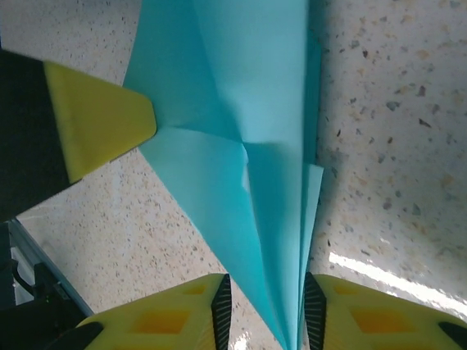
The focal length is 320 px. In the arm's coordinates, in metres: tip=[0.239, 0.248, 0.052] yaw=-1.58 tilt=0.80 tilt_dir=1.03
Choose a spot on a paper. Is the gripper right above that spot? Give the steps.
Paper: at (223, 50)
Where the gripper would land: (344, 249)
Gap right in the picture ≈ -0.044 m
Gap up in the picture ≈ 0.081 m
Picture right, in the arm's axes = (cos(yaw), sin(yaw)) = (cos(-1.58), sin(-1.58)) = (-0.009, -1.000)
Picture up, in the arm's axes = (-sin(yaw), cos(yaw)) = (1.000, -0.009)
Move = gap right · picture right + gap up · picture up = -0.044 · (-0.009, -1.000) + 0.081 · (1.000, -0.009) = (0.081, 0.043) m
Goal = tip + move = (0.239, 0.248) + (0.081, 0.043) = (0.320, 0.291) m
Length of the move = √(0.081² + 0.043²) = 0.092 m
Lined up (within 0.02 m)? 0.092 ≥ 0.02, so no
